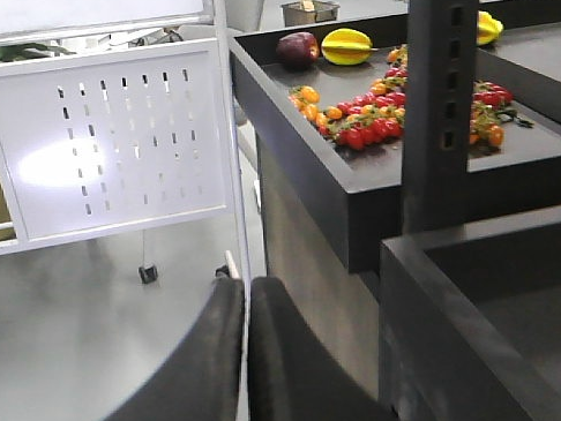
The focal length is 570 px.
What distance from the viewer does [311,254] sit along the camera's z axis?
38.86 inches

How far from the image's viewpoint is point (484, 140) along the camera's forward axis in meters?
0.830

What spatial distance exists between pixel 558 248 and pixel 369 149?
1.152ft

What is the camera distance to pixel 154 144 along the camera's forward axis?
1.146m

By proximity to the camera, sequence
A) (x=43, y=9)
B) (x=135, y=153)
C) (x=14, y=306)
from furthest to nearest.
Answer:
(x=14, y=306)
(x=135, y=153)
(x=43, y=9)

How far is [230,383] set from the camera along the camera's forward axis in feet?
0.259

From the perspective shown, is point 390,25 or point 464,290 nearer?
point 464,290

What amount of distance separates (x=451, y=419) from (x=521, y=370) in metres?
0.091

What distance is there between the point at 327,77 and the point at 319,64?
104mm

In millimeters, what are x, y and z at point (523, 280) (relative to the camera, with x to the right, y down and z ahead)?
(217, 62, 533)

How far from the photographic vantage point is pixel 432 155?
1.606 ft

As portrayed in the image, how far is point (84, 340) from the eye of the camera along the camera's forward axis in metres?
1.511

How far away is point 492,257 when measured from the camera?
1.679ft

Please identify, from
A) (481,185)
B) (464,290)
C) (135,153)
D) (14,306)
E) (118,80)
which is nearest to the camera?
(464,290)

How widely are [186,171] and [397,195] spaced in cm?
68.0

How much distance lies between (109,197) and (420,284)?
0.867 metres

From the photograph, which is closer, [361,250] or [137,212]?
[361,250]

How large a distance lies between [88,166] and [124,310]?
24.08 inches

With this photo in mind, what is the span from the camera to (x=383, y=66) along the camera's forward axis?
116.2 centimetres

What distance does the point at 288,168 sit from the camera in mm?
818

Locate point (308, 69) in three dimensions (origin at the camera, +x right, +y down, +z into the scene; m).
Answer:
(0.058, -0.293, 1.175)

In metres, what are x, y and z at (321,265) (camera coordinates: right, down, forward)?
(0.066, 0.090, 0.939)

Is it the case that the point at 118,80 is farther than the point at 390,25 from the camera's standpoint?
No
